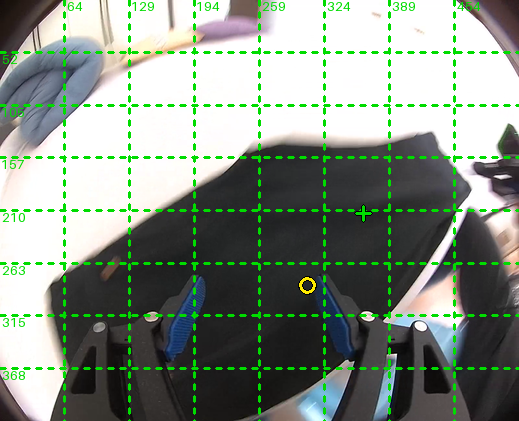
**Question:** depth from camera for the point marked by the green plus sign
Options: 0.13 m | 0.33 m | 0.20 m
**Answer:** 0.20 m

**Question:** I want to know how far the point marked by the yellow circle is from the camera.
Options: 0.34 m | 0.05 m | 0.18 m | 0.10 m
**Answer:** 0.18 m

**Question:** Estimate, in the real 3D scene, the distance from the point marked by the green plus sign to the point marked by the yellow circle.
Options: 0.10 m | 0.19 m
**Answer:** 0.10 m

